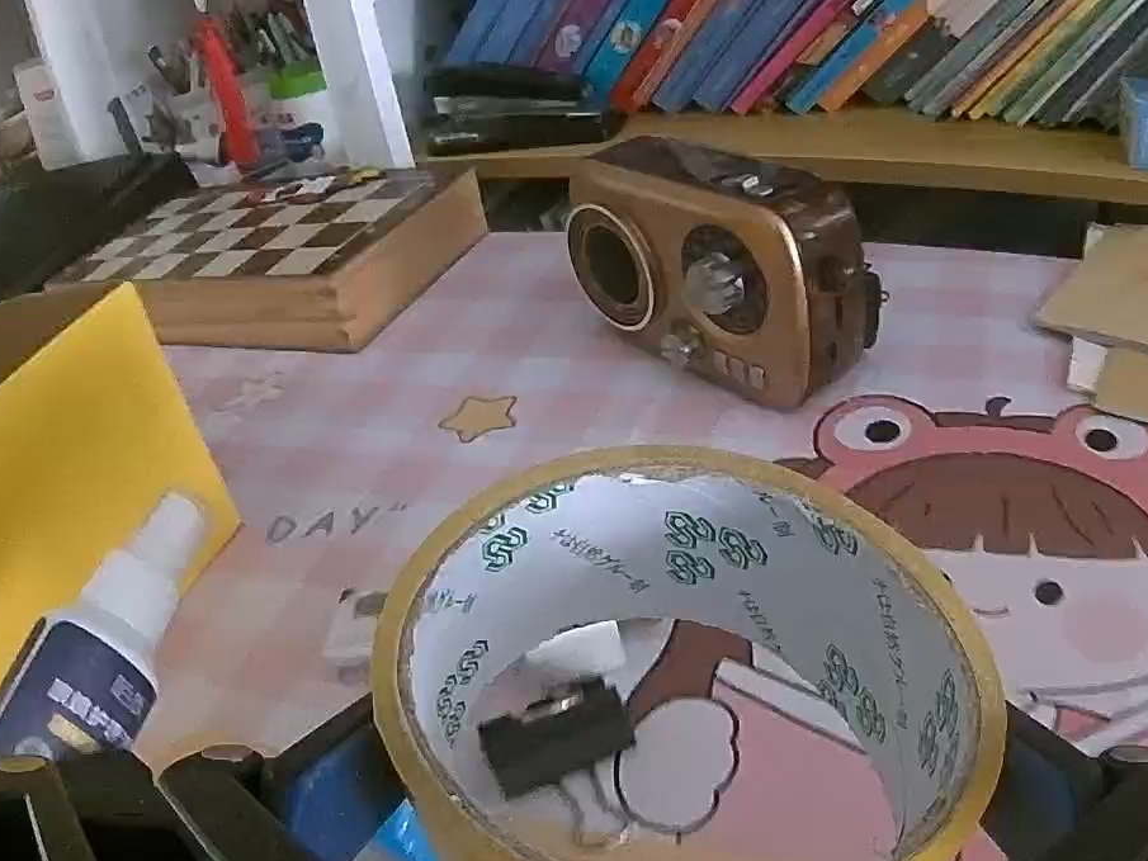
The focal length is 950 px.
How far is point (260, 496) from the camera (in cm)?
37.4
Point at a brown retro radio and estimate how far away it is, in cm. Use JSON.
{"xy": [728, 266], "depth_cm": 33.7}
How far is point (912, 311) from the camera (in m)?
0.418
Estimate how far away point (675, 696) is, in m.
0.270
